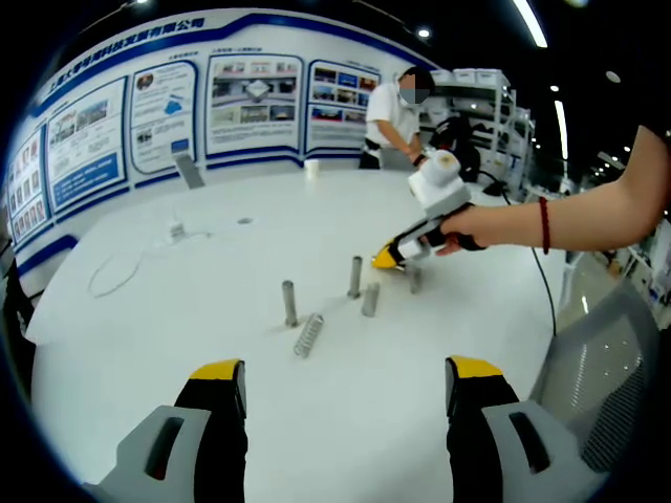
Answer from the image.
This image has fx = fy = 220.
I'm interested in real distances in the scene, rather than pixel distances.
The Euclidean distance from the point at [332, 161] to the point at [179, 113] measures 1.79 meters.
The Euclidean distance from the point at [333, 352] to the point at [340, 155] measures 2.58 meters.
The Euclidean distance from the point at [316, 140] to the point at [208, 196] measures 1.83 meters.
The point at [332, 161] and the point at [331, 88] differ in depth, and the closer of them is the point at [331, 88].
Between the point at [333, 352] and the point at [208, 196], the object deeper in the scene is the point at [208, 196].
